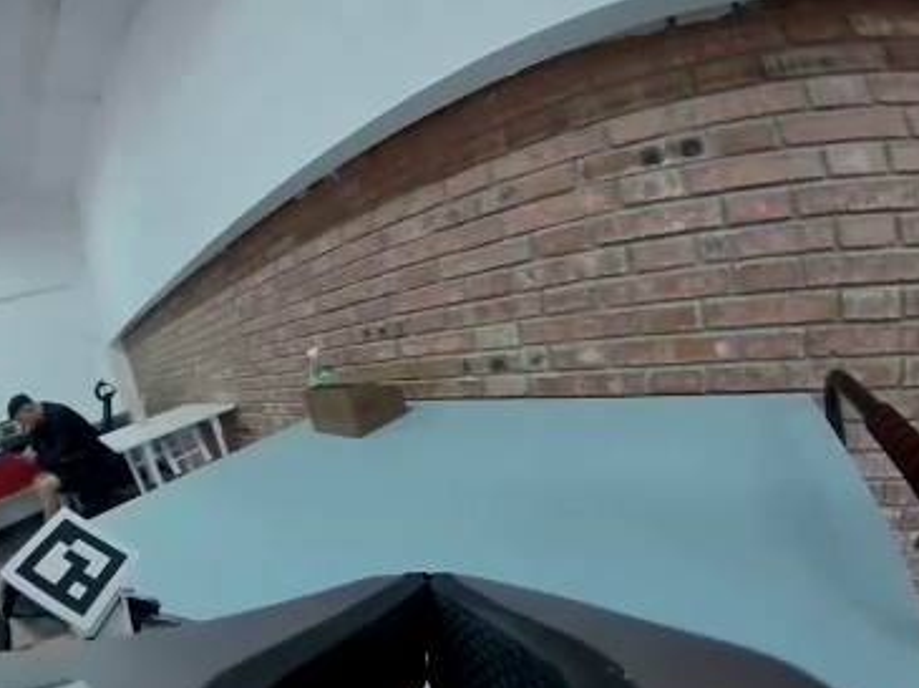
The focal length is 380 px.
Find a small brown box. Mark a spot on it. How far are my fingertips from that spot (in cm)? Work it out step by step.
Where the fingertips would meet: at (405, 573), depth: about 10.7 cm
Small brown box: at (341, 409), depth: about 83.2 cm
Ahead = object depth - fingertip depth = 83.2 - 10.7 = 72.5 cm
Right of the fingertips: about -18.9 cm
Down from the fingertips: about -1.9 cm
Total distance = sqrt(ahead^2 + right^2 + down^2) = sqrt(72.5^2 + (-18.9)^2 + (-1.9)^2) = 74.9 cm
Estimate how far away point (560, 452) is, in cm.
55.9
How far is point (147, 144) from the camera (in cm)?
139.8
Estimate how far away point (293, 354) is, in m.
1.343
